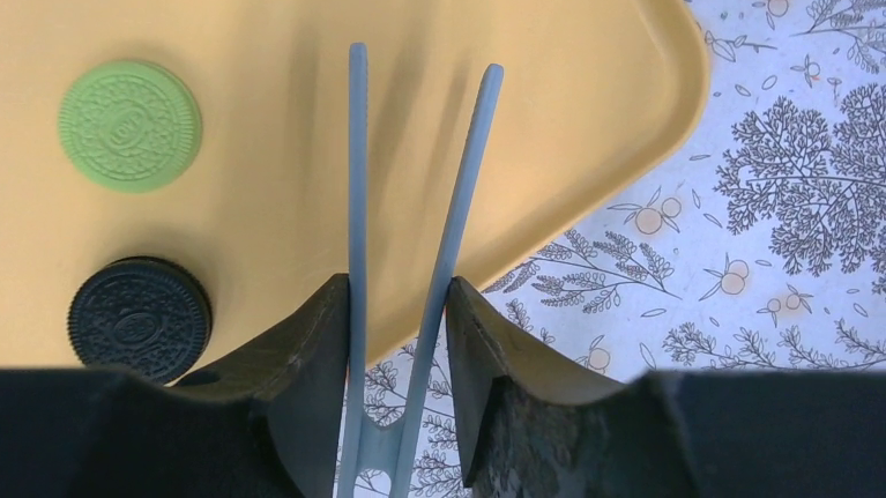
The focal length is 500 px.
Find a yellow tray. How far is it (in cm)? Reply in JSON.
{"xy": [244, 15], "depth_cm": 17.5}
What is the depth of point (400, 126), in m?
0.18
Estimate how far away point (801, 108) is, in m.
0.20
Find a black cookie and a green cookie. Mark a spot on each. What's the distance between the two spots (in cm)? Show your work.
Black cookie: pixel (139, 310), depth ≈ 17.2 cm
Green cookie: pixel (128, 111), depth ≈ 16.8 cm
Difference across the image ≈ 6.8 cm
Depth difference = 17.2 - 16.8 = 0.4 cm
Straight-line distance = √(difference across the image² + depth difference²) = √(6.8² + 0.4²) = 6.8 cm
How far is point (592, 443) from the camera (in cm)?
4.3
